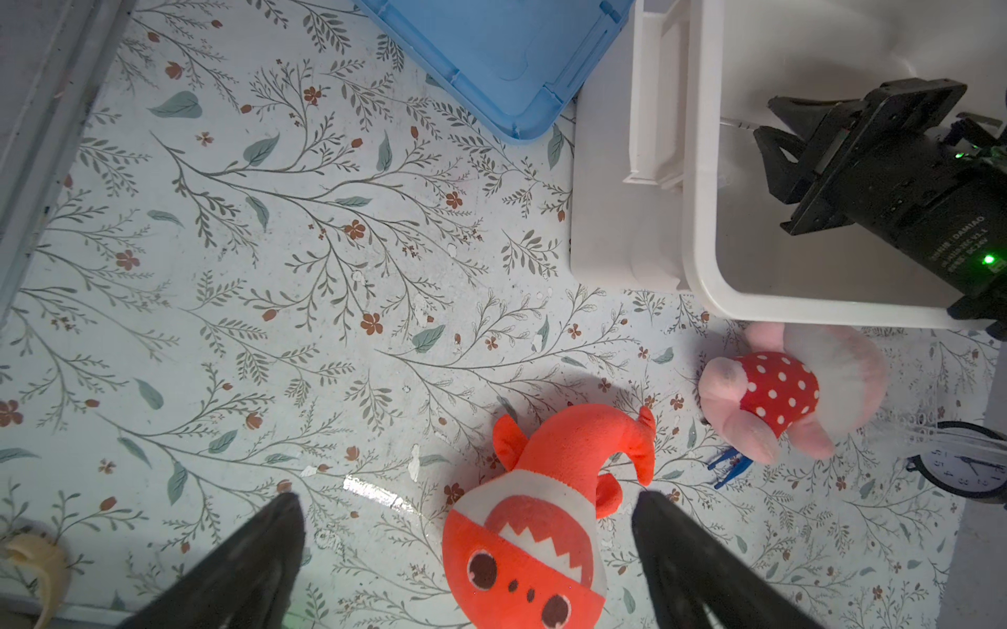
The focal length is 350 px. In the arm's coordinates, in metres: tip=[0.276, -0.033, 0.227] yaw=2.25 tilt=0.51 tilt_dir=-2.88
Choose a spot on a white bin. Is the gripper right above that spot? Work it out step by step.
White bin: at (760, 49)
Spot straight below the gripper: (412, 371)
Gap right in the picture ≈ 0.289 m
Gap up in the picture ≈ 0.260 m
Picture right, in the arm's axes = (cos(yaw), sin(yaw)) = (cos(2.25), sin(2.25)) = (-0.628, 0.778)
Picture up, in the arm's axes = (-sin(yaw), cos(yaw)) = (-0.778, -0.628)
Move = gap right * picture right + gap up * picture up = 0.289 * (-0.628, 0.778) + 0.260 * (-0.778, -0.628) = (-0.384, 0.062) m
Goal = tip + move = (0.276, -0.033) + (-0.384, 0.062) = (-0.108, 0.029) m
Distance to move = sqrt((-0.384)^2 + 0.062^2) = 0.389 m
Lined up (within 0.02 m)? 0.389 >= 0.02, so no
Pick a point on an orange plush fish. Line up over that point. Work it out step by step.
Orange plush fish: at (522, 557)
Spot straight below the gripper: (412, 371)
Gap right in the picture ≈ 0.071 m
Gap up in the picture ≈ -0.113 m
Picture right, in the arm's axes = (cos(yaw), sin(yaw)) = (cos(2.25), sin(2.25)) = (-0.628, 0.778)
Picture up, in the arm's axes = (-sin(yaw), cos(yaw)) = (-0.778, -0.628)
Move = gap right * picture right + gap up * picture up = 0.071 * (-0.628, 0.778) + (-0.113) * (-0.778, -0.628) = (0.043, 0.126) m
Goal = tip + move = (0.276, -0.033) + (0.043, 0.126) = (0.319, 0.093) m
Distance to move = sqrt(0.043^2 + 0.126^2) = 0.133 m
Already lined up (within 0.02 m)? 0.133 >= 0.02, so no
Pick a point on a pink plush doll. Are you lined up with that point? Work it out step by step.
Pink plush doll: at (809, 383)
Spot straight below the gripper: (412, 371)
Gap right in the picture ≈ 0.379 m
Gap up in the picture ≈ -0.015 m
Picture right, in the arm's axes = (cos(yaw), sin(yaw)) = (cos(2.25), sin(2.25)) = (-0.628, 0.778)
Picture up, in the arm's axes = (-sin(yaw), cos(yaw)) = (-0.778, -0.628)
Move = gap right * picture right + gap up * picture up = 0.379 * (-0.628, 0.778) + (-0.015) * (-0.778, -0.628) = (-0.226, 0.304) m
Goal = tip + move = (0.276, -0.033) + (-0.226, 0.304) = (0.050, 0.271) m
Distance to move = sqrt((-0.226)^2 + 0.304^2) = 0.379 m
Lined up (within 0.02 m)? 0.379 >= 0.02, so no
